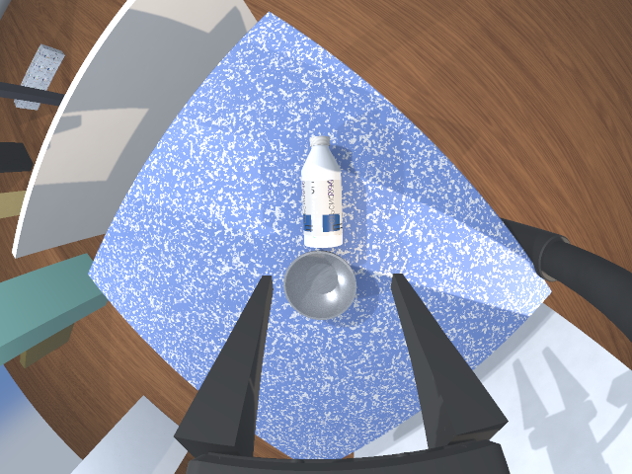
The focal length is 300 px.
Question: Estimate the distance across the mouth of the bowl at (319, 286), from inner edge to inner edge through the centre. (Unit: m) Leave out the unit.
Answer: 0.108

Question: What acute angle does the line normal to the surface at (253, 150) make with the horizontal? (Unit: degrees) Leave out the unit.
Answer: 90

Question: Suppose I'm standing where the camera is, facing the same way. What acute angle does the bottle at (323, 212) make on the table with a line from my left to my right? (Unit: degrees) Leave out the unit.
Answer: 88

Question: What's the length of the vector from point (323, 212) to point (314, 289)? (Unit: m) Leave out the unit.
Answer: 0.148

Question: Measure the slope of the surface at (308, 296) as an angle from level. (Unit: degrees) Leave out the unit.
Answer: 39

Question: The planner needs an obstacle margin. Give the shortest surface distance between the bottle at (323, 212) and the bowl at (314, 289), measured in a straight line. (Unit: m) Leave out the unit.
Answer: 0.009

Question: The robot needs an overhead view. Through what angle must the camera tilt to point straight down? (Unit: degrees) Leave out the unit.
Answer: 12

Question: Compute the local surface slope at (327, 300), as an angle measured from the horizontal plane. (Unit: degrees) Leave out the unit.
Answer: 39

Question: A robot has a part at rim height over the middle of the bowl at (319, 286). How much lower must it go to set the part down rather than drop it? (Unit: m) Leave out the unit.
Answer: 0.039

